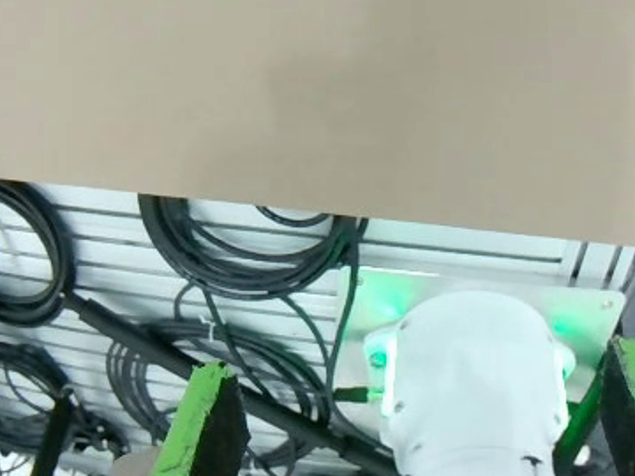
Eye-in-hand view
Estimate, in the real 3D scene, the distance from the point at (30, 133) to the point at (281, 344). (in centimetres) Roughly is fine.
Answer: 33 cm
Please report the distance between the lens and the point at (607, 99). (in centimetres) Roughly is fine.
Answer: 26 cm
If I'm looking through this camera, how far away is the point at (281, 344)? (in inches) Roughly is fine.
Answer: 23 in
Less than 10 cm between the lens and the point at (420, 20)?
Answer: No
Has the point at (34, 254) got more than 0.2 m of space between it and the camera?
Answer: Yes
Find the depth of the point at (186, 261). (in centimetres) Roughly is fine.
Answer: 53 cm
